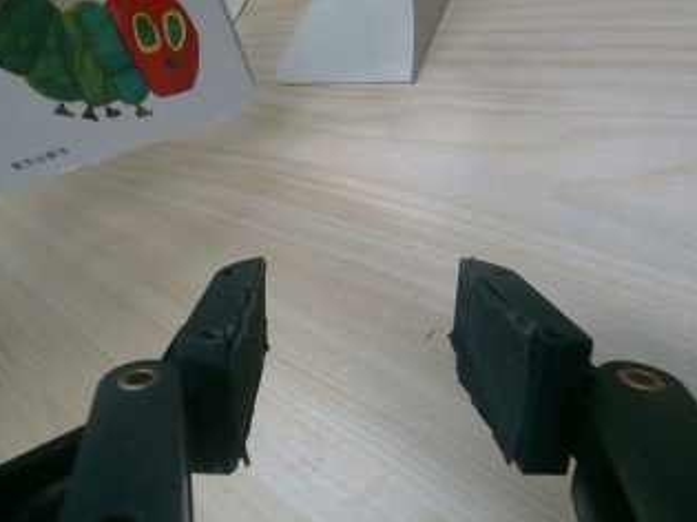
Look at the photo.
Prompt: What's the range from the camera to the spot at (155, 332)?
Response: It's roughly 224 mm from the lens.

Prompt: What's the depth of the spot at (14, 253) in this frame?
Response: About 313 mm from the camera.

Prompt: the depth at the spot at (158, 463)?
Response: Its depth is about 52 mm.

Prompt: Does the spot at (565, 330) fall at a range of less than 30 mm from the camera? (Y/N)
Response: N

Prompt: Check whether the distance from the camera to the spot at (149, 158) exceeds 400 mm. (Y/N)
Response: N

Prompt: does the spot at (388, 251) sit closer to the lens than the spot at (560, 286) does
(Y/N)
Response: N

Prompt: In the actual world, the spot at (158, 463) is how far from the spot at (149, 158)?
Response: 263 mm

